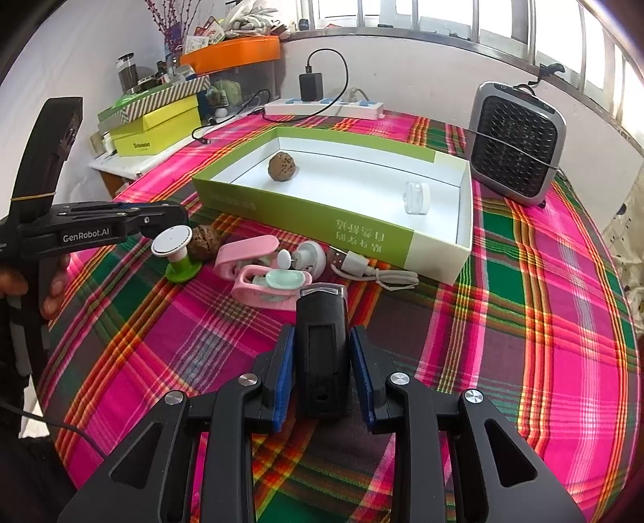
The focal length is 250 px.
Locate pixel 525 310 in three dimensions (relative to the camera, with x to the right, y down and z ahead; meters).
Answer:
(0.151, 0.030, 0.134)

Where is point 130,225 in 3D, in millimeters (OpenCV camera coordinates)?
(-126, -29, 128)

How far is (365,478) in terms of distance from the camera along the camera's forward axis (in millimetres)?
85

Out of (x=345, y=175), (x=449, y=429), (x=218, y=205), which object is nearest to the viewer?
(x=449, y=429)

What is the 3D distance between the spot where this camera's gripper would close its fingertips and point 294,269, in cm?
4.4

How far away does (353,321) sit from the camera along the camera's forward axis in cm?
14.3

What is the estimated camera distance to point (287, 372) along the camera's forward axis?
90mm

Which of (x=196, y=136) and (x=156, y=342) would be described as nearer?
(x=156, y=342)

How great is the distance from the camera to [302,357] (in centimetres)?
10.7

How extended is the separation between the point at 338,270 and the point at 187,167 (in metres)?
0.30

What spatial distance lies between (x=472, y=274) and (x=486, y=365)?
2.72 inches

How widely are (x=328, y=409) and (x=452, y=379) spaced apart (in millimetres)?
71

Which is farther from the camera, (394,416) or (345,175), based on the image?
(345,175)

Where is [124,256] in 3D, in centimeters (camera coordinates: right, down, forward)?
(-19.9, -1.4, 19.5)

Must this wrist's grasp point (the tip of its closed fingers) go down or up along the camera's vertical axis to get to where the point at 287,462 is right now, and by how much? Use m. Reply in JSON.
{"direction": "down", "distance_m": 0.056}

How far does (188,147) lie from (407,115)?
454 millimetres

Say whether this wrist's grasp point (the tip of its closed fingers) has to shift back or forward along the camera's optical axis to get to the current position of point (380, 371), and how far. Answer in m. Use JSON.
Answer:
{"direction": "back", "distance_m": 0.045}

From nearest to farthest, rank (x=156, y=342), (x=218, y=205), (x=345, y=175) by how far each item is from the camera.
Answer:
(x=156, y=342)
(x=218, y=205)
(x=345, y=175)

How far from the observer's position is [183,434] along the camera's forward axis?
0.05m

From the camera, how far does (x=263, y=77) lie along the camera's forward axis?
0.52 meters

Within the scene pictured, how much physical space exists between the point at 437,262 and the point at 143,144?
1.933 ft

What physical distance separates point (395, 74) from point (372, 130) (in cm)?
26.2

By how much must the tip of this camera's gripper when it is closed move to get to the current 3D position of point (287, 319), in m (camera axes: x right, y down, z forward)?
(-0.021, -0.007, 0.017)

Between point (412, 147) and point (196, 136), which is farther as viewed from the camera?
point (196, 136)

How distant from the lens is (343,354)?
10.6cm

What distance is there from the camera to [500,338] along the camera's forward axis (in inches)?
4.89

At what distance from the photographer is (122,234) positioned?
116mm
